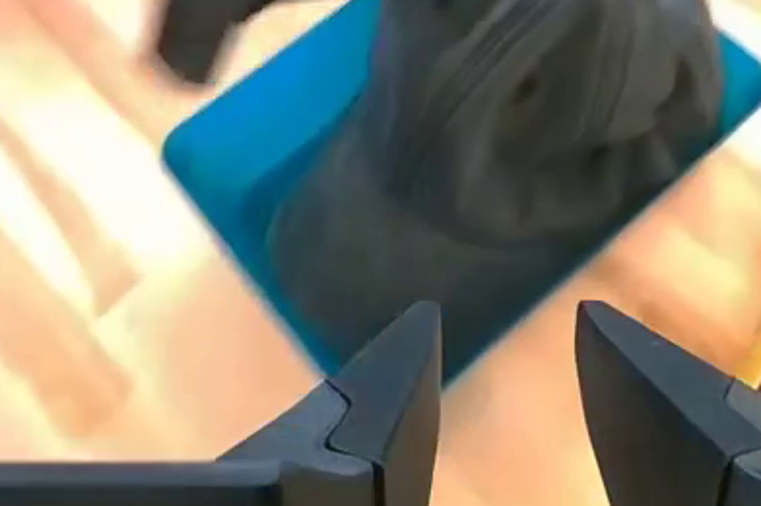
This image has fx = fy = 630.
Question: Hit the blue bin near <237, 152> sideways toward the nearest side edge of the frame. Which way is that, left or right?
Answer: left

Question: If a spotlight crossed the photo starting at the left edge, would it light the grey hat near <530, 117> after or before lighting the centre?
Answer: after

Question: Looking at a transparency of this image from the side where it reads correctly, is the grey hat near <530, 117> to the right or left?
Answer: right

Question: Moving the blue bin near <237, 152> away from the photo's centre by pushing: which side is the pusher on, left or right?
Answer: right

